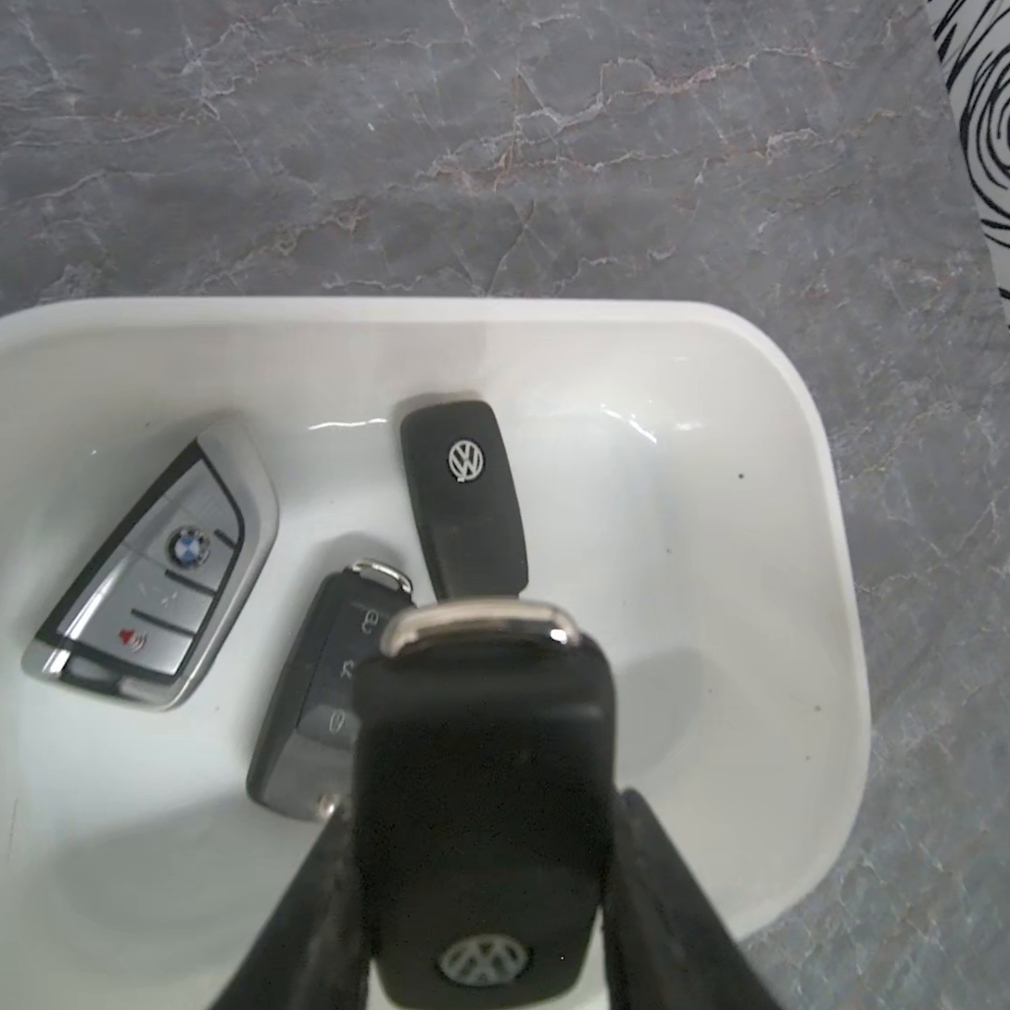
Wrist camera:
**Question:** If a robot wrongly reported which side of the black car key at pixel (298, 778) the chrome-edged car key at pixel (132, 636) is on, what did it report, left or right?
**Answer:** right

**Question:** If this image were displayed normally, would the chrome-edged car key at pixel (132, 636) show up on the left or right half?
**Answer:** left

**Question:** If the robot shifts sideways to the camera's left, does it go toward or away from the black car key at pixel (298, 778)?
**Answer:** toward

